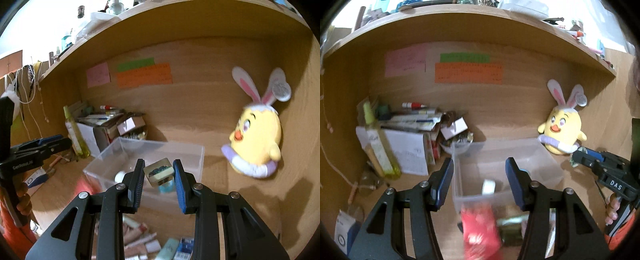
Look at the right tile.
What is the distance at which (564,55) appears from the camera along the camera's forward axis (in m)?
0.271

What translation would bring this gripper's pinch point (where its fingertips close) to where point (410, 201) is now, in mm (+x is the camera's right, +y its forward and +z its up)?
(-41, -74, -8)

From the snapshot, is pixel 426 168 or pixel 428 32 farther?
pixel 426 168

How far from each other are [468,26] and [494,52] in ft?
0.565

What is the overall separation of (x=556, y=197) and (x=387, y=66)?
0.472 m

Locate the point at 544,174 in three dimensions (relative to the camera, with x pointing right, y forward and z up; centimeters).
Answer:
(18.8, 30.7, -13.0)

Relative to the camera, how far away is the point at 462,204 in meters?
0.195

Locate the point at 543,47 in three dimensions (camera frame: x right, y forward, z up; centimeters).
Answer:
(17.4, 24.9, 22.6)

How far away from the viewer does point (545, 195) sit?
2.45 inches

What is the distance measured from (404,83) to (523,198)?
40.8cm

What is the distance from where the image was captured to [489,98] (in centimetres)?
39.4

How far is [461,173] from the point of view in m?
0.324

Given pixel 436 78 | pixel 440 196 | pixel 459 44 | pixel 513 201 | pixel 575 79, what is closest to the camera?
pixel 440 196

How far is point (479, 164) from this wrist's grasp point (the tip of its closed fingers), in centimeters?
23.6

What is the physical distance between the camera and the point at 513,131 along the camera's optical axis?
47.3 centimetres

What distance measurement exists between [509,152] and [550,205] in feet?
1.014

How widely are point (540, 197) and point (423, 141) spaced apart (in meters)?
0.252

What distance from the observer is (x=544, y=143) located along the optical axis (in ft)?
1.303

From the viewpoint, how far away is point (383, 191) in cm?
22.2

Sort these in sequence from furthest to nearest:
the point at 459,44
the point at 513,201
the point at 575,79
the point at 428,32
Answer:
the point at 575,79 > the point at 459,44 > the point at 513,201 > the point at 428,32

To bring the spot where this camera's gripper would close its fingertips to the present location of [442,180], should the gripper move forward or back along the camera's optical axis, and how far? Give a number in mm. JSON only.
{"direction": "back", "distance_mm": 49}

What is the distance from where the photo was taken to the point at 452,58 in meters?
0.310

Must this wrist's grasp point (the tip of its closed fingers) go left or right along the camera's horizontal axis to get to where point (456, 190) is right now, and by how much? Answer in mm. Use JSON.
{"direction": "left", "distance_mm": 43}

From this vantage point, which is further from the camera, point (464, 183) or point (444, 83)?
point (444, 83)

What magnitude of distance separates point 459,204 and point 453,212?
6.0cm

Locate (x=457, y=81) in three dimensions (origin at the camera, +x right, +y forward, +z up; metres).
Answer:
(-0.067, 0.349, 0.145)
